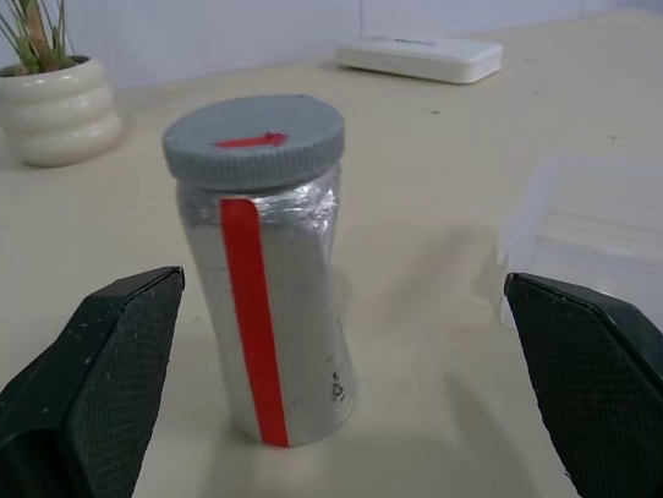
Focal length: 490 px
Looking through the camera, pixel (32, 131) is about 37cm away.
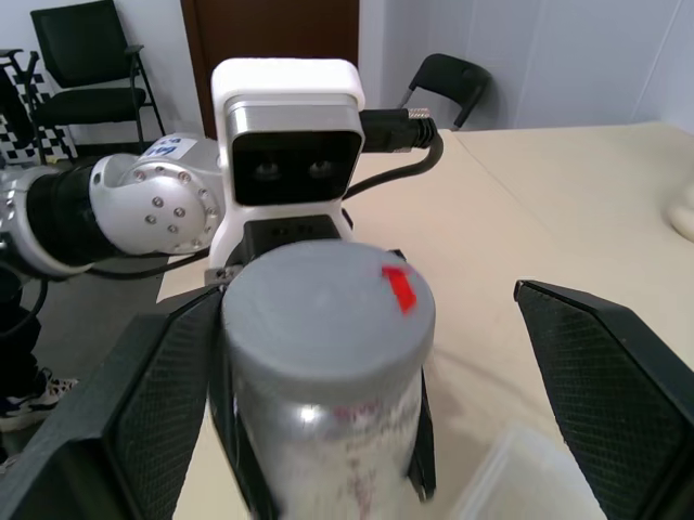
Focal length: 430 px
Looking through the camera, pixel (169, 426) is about 7cm away.
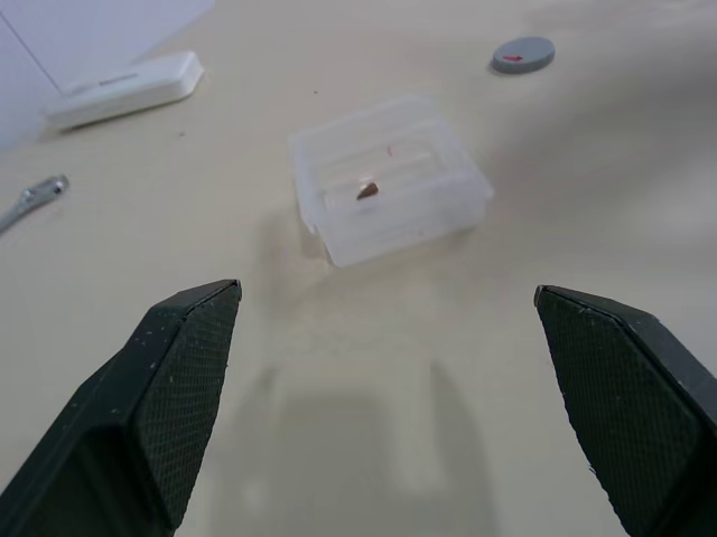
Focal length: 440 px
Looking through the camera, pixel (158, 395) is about 6cm away.
